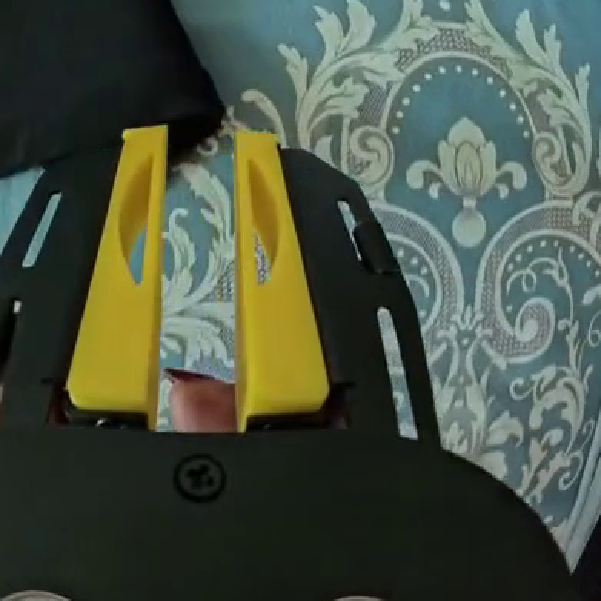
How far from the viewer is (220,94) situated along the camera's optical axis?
0.204 metres

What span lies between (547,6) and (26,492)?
31.7cm

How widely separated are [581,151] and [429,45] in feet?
0.386

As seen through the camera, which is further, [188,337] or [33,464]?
[188,337]

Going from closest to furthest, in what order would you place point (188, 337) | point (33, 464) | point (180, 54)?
point (33, 464), point (180, 54), point (188, 337)

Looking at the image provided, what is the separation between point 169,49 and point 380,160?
128 mm

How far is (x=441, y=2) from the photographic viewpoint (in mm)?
201

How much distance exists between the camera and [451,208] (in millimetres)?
230

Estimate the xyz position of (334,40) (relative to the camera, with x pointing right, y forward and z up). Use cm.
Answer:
(2.3, 20.1, 13.4)

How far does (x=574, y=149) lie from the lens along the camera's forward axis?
231 millimetres

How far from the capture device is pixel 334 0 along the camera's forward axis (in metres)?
0.196

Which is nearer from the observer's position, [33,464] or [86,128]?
[33,464]

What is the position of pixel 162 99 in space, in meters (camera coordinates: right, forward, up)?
(-0.070, 0.196, 0.101)

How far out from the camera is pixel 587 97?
224 mm

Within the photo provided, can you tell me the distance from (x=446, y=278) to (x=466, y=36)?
0.443 feet

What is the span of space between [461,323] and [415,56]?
0.491ft

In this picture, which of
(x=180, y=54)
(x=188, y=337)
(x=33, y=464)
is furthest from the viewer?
(x=188, y=337)

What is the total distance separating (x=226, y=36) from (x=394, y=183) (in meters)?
0.121

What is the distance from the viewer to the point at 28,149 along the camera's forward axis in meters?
0.198

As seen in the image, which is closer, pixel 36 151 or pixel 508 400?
pixel 36 151

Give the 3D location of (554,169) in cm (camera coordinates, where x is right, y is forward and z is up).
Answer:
(15.3, 23.1, 6.4)

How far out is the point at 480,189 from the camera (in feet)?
0.752

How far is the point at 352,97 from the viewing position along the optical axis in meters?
0.210
